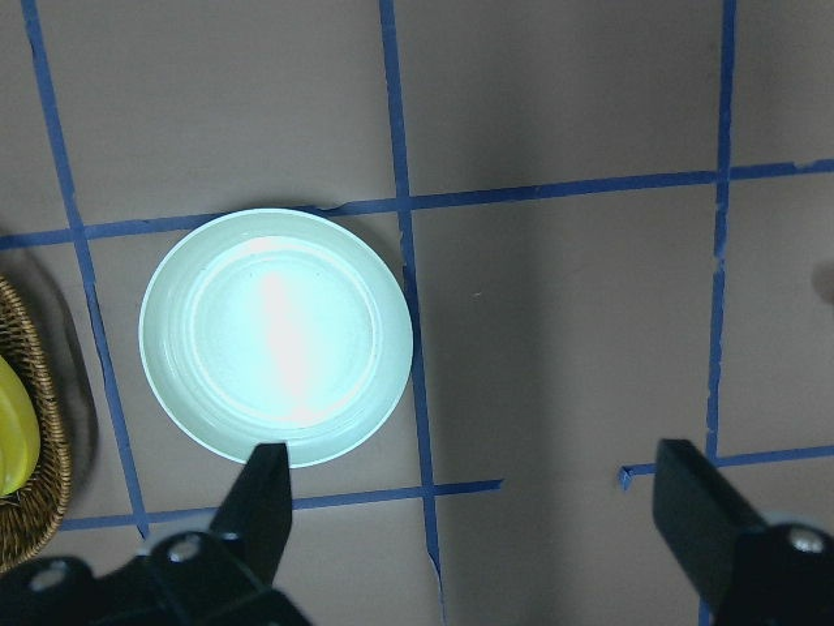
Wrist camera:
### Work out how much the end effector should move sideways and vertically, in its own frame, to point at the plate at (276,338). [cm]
The gripper should go 13.2 cm left and 4.4 cm down.

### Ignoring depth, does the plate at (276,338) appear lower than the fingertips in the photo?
No.

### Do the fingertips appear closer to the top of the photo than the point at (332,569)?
Yes.

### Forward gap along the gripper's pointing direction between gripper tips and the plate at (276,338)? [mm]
The plate at (276,338): 297 mm.

